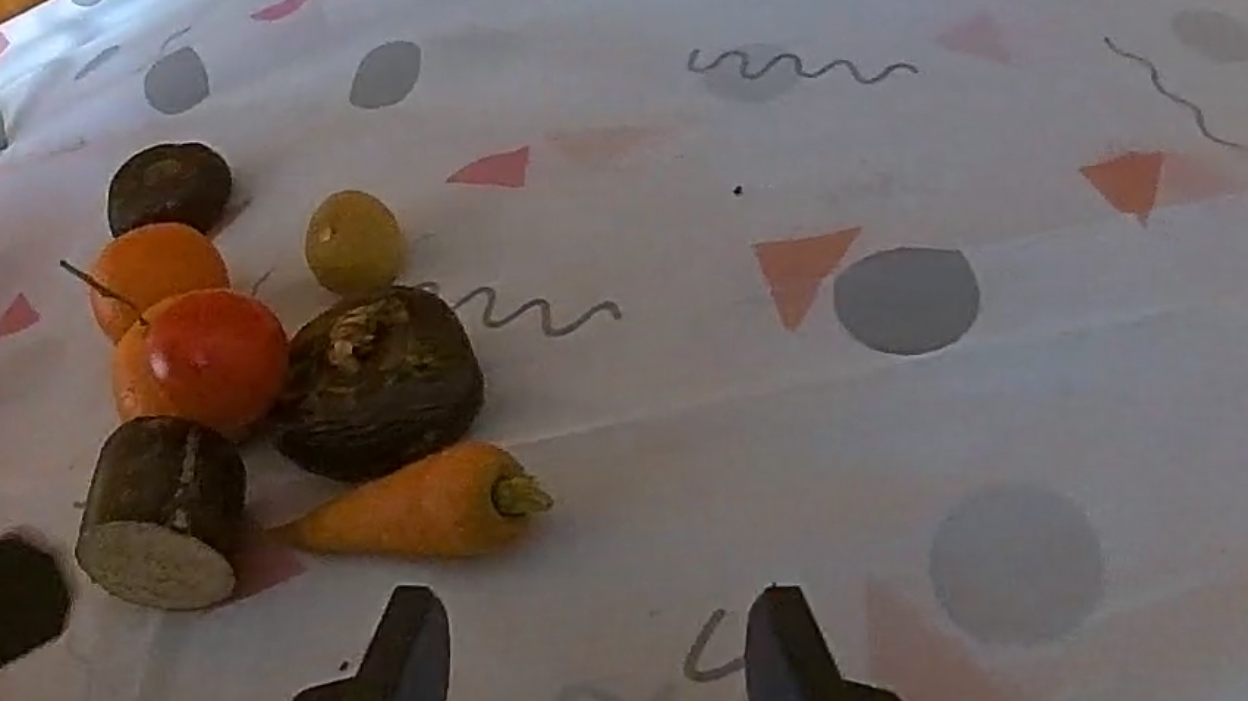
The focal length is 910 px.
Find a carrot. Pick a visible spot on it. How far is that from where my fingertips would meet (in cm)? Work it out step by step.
Where the fingertips would meet: pixel (599, 616), depth ≈ 12.9 cm
Carrot: pixel (417, 505), depth ≈ 16.1 cm
Ahead = object depth − fingertip depth = 16.1 − 12.9 = 3.2 cm
Right of the fingertips ≈ -3.3 cm
Down from the fingertips ≈ -1.1 cm
Straight-line distance = √(ahead² + right² + down²) = √(3.2² + (-3.3)² + (-1.1)²) = 4.7 cm
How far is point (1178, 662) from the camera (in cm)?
11.8
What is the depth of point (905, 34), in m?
0.244
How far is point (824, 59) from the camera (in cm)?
24.4
